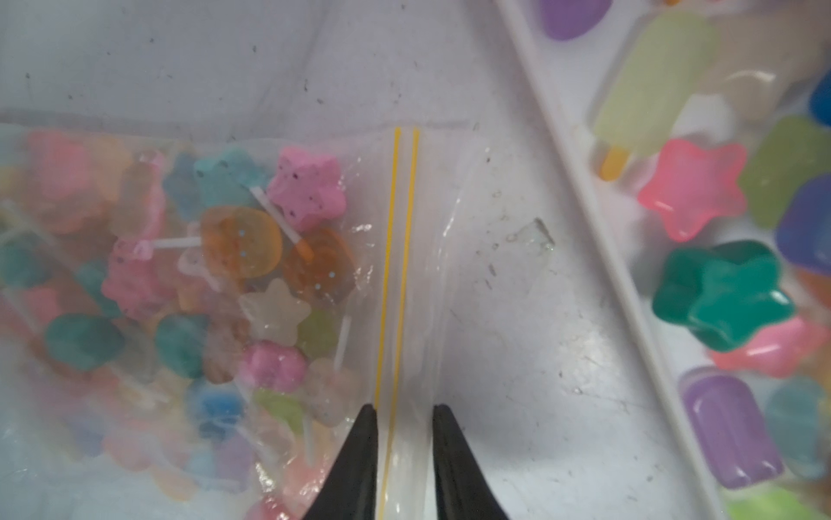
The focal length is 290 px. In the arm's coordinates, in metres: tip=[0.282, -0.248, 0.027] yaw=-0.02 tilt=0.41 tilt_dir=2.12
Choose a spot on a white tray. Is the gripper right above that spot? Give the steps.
White tray: pixel (569, 69)
Where the gripper would land: (410, 418)
Error right in the image ≈ 0.042 m
Error up in the image ≈ 0.096 m
Image right, in the arm's axes = (cos(yaw), sin(yaw)) = (cos(-0.02), sin(-0.02)) = (1.000, -0.020)
Image up, in the arm's axes = (-sin(yaw), cos(yaw)) = (0.020, 1.000)
Move = error right × image right + error up × image up = 0.042 × (1.000, -0.020) + 0.096 × (0.020, 1.000) = (0.044, 0.095) m
Target = tip + move = (0.282, -0.248) + (0.044, 0.095) = (0.326, -0.153) m
Length of the move = √(0.044² + 0.095²) = 0.105 m
Lined up (within 0.02 m)? 0.105 ≥ 0.02, so no
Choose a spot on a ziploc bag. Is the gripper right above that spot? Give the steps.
Ziploc bag: pixel (186, 261)
Where the gripper would land: (410, 418)
Error right in the image ≈ -0.067 m
Error up in the image ≈ 0.050 m
Image right, in the arm's axes = (cos(yaw), sin(yaw)) = (cos(-0.02), sin(-0.02)) = (1.000, -0.020)
Image up, in the arm's axes = (-sin(yaw), cos(yaw)) = (0.020, 1.000)
Move = error right × image right + error up × image up = -0.067 × (1.000, -0.020) + 0.050 × (0.020, 1.000) = (-0.066, 0.051) m
Target = tip + move = (0.282, -0.248) + (-0.066, 0.051) = (0.216, -0.197) m
Length of the move = √((-0.066)² + 0.051²) = 0.083 m
Lined up (within 0.02 m)? 0.083 ≥ 0.02, so no
